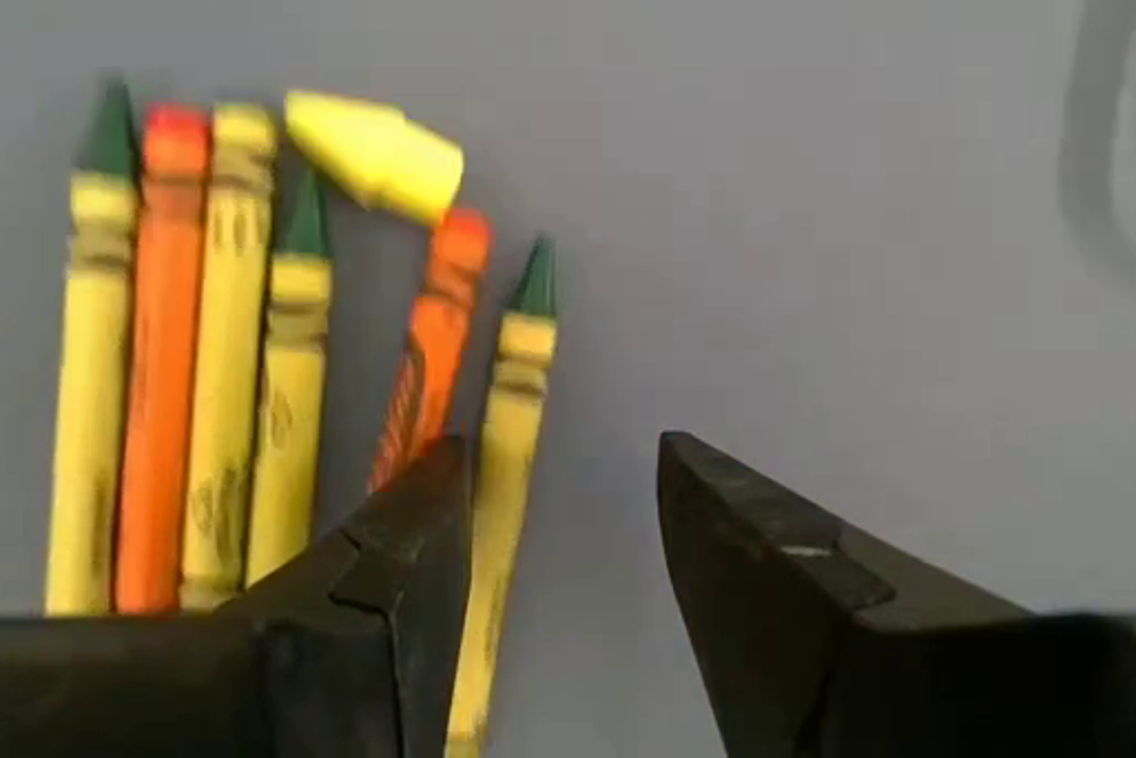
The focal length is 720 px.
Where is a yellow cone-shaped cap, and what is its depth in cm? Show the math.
Position in the image: (395, 162)
Edges: (288, 127), (459, 181)
Size in the image = √((459 − 288)² + (181 − 127)²) = 179 px
Actual size ≈ 2.5 cm
Depth = focal length × actual size / size in the image = 720 × 2.5 / 179 = 10.1 cm
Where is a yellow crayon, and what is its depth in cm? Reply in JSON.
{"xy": [302, 289], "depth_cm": 10.2}
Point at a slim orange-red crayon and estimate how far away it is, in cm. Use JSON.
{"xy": [173, 140], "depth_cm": 9.7}
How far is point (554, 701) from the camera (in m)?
0.124
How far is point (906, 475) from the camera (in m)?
0.136
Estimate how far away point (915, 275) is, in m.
0.131
